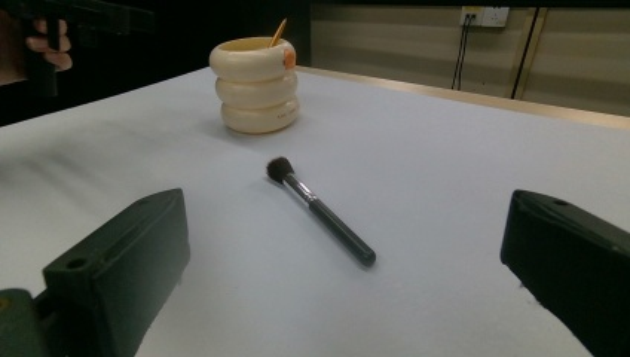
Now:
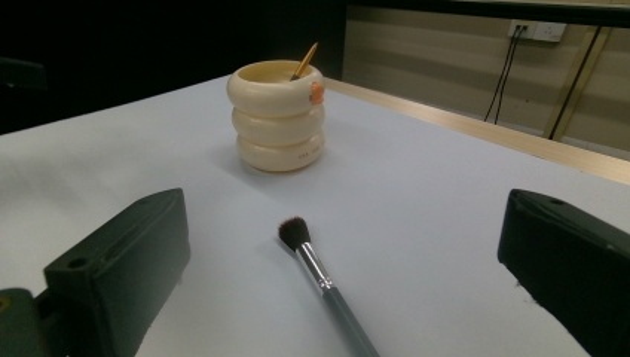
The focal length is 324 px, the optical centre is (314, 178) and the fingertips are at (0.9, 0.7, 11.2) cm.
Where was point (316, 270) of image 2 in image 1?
[301, 190]
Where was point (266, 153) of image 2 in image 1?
[248, 117]
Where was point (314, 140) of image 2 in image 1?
[290, 104]
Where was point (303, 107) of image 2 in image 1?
[278, 72]
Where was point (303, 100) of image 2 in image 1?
[278, 64]
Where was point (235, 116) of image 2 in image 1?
[218, 86]
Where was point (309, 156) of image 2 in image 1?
[287, 117]
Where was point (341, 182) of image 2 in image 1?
[317, 136]
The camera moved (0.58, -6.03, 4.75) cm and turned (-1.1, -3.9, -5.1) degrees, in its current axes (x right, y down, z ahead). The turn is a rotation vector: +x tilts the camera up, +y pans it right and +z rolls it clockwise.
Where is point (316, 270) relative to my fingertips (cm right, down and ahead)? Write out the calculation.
In image 1: (301, 190)
Lens distortion: small
Corrected for the turn = (301, 190) rotated by (1.1, 3.9, 5.1) degrees = (322, 184)
Shift in y = 184 - 270 = -86 px
Pixels from centre = 184 - 178 = 6 px
Depth = (focal length × move down - pixels from centre × move ahead) / shift = (324 × (-6.03) - 6 × 4.75) / (-86) = (-1953.72 - 28.5) / (-86) = -1982.22 / (-86) = 23.0 cm
Right of the camera = (x - centre x) × depth / focal length = (316 - 314) × 23.0 / 324 = 0.1 cm
Down from the camera = (y - centre y) × depth / focal length = (270 - 178) × 23.0 / 324 = 6.5 cm
From the fingertips = (right, down, depth) - fingertips = (0.1, 6.5, 23.0) - (0.9, 0.7, 11.2) = (-0.8, 5.8, 11.8) cm
Between the fingers? no
